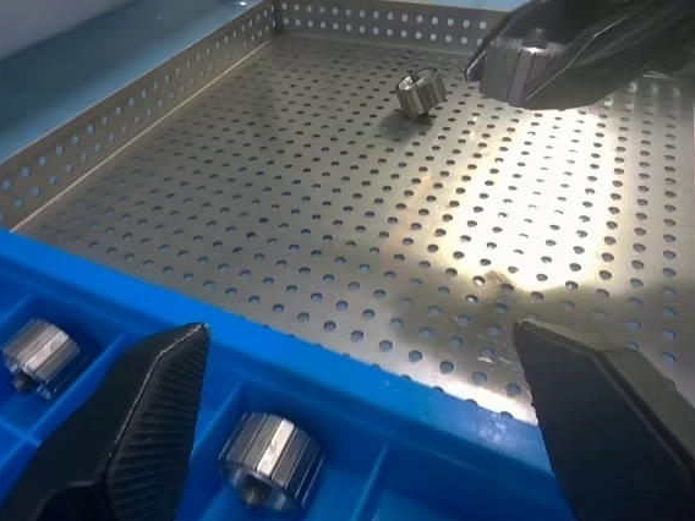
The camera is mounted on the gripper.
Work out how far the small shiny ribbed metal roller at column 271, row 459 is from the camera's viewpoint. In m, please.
0.155 metres
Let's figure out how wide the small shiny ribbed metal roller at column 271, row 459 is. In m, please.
0.032 metres
